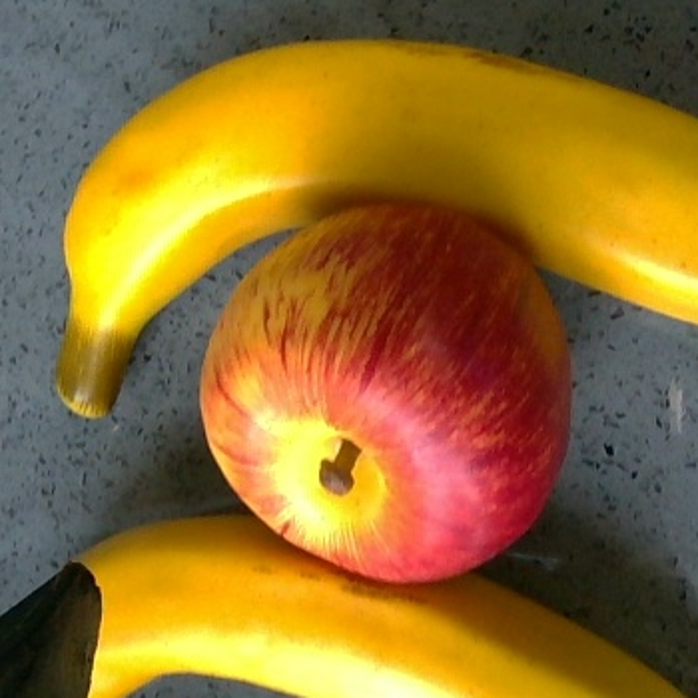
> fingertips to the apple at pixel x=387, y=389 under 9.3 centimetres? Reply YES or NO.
YES
